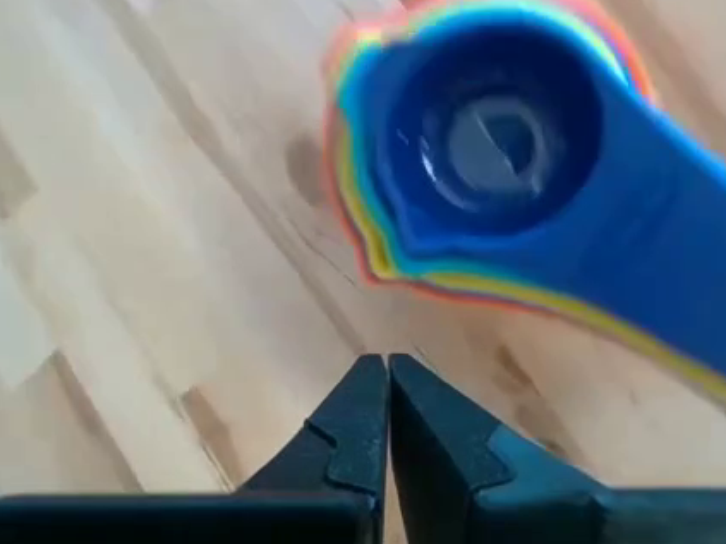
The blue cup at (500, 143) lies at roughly 0.141 m from the camera.
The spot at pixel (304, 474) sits 0.061 m from the camera.
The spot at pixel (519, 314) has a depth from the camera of 0.202 m.
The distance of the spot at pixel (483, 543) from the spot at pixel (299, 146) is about 0.188 m.
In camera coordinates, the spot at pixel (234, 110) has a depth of 0.231 m.
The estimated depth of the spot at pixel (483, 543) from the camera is 0.056 m.
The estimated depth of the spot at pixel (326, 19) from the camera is 0.218 m.
